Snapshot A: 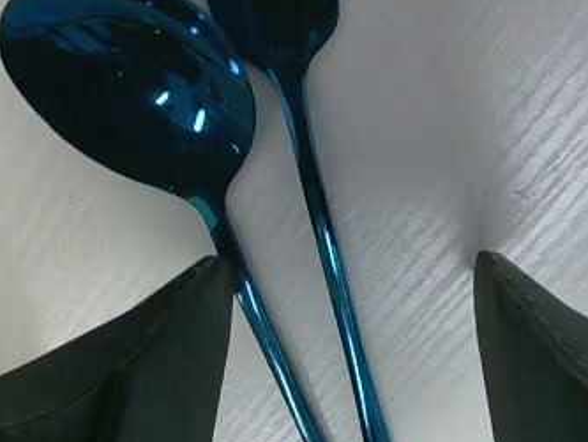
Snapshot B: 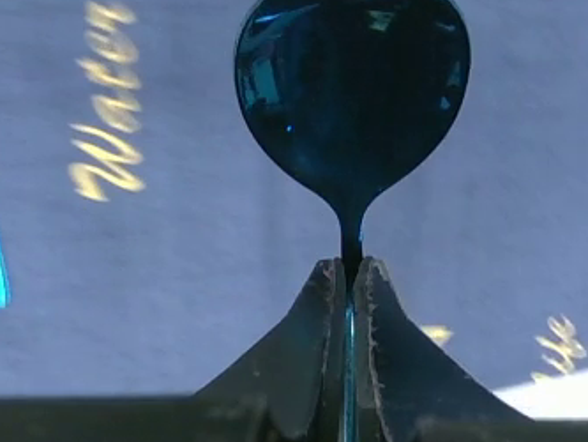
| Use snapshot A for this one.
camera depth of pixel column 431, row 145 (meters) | 0.136 |
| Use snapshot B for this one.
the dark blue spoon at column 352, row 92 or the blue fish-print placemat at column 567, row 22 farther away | blue fish-print placemat |
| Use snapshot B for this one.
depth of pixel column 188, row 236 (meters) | 0.325 |
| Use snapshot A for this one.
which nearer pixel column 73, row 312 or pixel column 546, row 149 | pixel column 546, row 149 |
